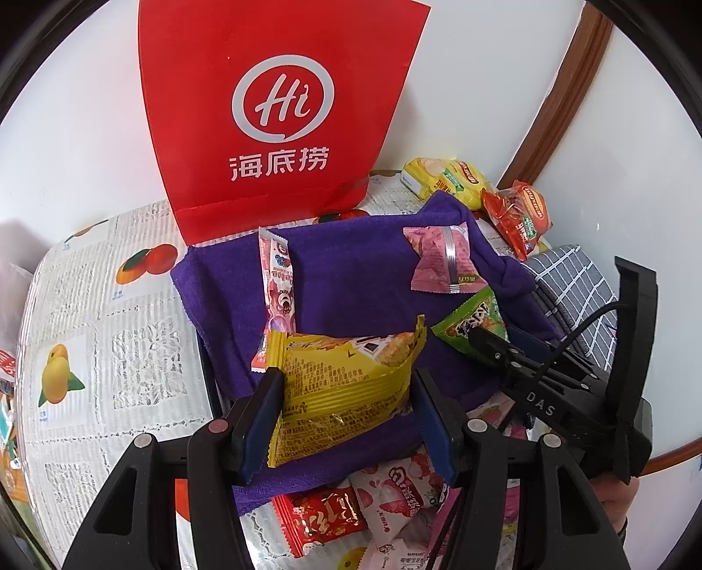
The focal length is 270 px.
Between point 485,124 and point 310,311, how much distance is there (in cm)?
49.2

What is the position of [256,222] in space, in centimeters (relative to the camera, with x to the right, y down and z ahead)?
(-10.0, -9.1, 27.7)

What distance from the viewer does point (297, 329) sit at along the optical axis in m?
0.226

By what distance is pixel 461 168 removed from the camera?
14.70 inches

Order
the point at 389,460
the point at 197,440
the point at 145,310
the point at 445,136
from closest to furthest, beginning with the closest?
the point at 197,440, the point at 389,460, the point at 145,310, the point at 445,136

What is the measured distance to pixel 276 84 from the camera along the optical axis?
149 millimetres

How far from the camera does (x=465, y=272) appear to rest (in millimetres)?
248

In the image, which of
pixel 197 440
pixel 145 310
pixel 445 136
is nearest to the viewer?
pixel 197 440

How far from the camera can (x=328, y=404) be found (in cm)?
9.2

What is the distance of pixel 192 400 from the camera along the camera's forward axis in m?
0.177

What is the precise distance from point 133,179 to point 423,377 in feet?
1.285

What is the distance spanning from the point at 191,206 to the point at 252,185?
0.215 feet

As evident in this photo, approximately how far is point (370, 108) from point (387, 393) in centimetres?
23.7

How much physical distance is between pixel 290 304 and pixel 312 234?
80 mm

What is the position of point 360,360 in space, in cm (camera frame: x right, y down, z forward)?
(0.5, 2.0, 9.4)

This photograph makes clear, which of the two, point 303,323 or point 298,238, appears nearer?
point 303,323

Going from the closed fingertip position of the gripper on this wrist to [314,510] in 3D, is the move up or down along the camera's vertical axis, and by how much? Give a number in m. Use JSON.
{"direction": "down", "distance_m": 0.098}

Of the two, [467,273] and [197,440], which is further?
[467,273]

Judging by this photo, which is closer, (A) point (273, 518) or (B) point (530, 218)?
(A) point (273, 518)

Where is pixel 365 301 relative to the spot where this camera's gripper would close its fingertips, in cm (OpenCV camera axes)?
(1.9, -3.8, 12.3)

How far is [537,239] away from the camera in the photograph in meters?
0.368

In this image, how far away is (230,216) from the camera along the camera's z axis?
0.254 meters

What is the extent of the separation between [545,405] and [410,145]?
0.429 meters

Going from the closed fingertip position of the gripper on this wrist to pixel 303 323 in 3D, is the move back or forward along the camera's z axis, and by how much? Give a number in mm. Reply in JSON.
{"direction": "forward", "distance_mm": 100}

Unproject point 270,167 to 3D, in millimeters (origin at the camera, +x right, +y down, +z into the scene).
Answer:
(-70, -128, 220)

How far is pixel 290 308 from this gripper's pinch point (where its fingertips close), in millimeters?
99

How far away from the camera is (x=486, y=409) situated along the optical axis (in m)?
0.177
